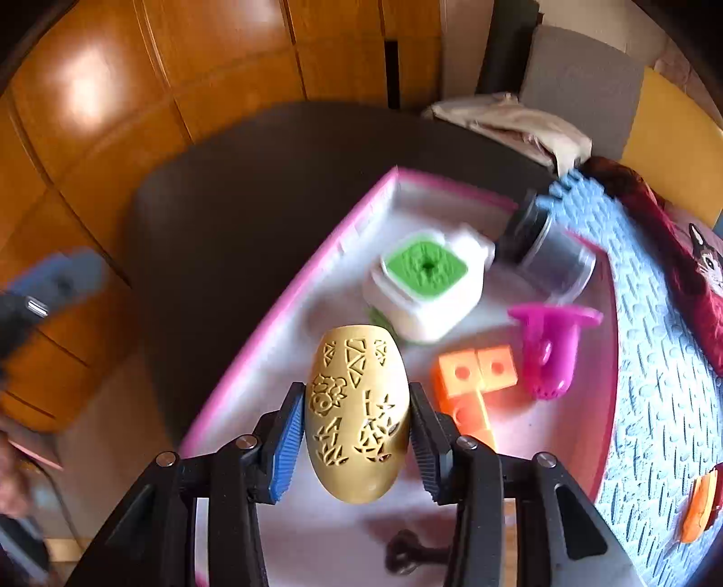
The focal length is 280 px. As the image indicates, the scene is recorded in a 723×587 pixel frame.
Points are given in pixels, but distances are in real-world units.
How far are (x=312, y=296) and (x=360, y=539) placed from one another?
0.450ft

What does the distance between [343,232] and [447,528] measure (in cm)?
17.7

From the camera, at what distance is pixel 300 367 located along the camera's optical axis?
154mm

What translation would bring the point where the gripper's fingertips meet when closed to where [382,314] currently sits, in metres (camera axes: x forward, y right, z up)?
(0.005, 0.012, 0.036)

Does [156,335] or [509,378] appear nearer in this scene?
[509,378]

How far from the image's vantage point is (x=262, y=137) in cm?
41.4

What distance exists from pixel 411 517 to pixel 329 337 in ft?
0.319

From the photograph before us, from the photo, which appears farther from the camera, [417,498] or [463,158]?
[463,158]

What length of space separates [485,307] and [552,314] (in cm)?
5.5

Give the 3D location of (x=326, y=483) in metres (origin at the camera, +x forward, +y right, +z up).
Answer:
(0.092, -0.011, -0.065)

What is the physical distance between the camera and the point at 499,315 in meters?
0.157

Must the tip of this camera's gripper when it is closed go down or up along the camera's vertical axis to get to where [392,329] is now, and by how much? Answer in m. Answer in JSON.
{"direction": "up", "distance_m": 0.029}

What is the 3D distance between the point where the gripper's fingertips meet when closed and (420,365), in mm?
40

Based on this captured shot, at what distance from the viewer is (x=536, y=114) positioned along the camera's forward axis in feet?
1.384

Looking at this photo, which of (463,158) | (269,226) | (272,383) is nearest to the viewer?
(272,383)

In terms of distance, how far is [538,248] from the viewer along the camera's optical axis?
0.444ft

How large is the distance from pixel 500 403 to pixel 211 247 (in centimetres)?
27.9

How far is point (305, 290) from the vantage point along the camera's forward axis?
0.499ft

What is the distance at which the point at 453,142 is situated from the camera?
32.2 cm

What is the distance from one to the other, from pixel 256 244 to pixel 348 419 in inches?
7.74

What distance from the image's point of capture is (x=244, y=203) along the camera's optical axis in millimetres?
284

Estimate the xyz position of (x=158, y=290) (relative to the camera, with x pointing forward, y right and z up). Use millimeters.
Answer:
(228, -199, 24)

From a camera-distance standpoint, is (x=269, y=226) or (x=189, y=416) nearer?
(x=189, y=416)

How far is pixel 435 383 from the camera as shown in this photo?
0.132 m

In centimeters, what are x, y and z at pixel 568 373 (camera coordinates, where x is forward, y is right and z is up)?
(10.7, 10.6, -2.9)

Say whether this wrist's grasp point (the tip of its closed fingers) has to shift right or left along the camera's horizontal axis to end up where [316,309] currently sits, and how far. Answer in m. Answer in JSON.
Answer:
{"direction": "left", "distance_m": 0.025}

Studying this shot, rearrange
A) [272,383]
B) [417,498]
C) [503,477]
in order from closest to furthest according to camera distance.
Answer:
[503,477], [417,498], [272,383]
